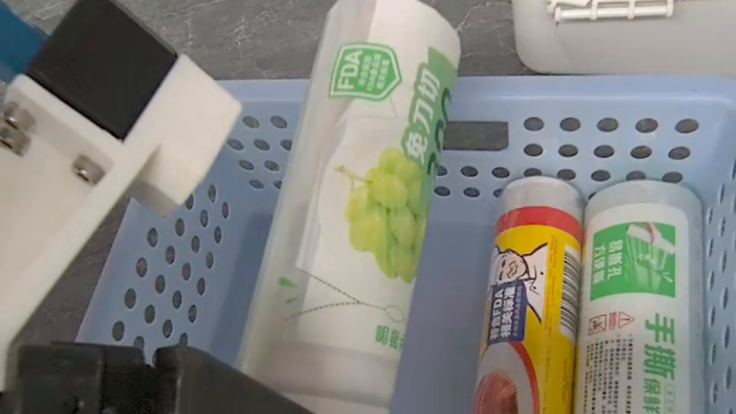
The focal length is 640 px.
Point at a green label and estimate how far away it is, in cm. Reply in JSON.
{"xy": [635, 250], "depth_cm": 26.2}
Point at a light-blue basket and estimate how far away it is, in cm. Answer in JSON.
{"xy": [597, 131], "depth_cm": 27.2}
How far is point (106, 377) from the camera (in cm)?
12.1
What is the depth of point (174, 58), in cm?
16.5
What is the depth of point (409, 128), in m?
0.19
